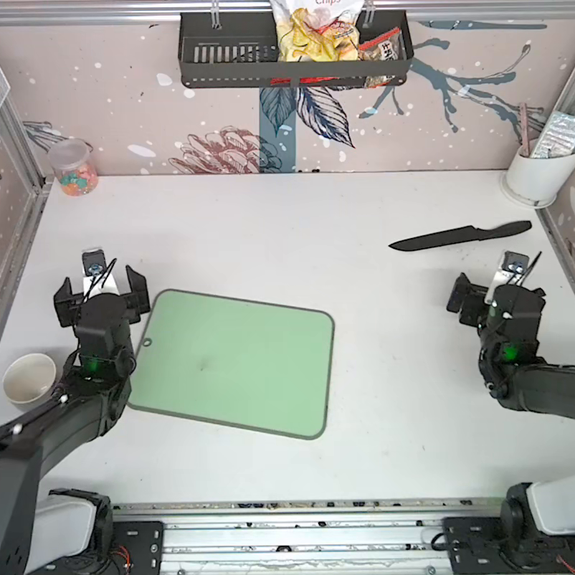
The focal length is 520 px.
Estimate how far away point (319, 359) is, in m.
0.937
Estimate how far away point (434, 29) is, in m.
1.025
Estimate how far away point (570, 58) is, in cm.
107.3
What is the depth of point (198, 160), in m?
1.253
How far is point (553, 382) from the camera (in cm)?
60.7
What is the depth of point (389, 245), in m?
1.097
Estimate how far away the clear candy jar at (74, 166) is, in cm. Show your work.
Real size ≈ 13.5 cm
Endpoints: (68, 137), (79, 196)
Apparent size = √((79 − 68)² + (196 − 137)²) = 60 px
Distance from the camera = focal length × real size / apparent size = 520 × 13.5 / 60 = 117.0 cm
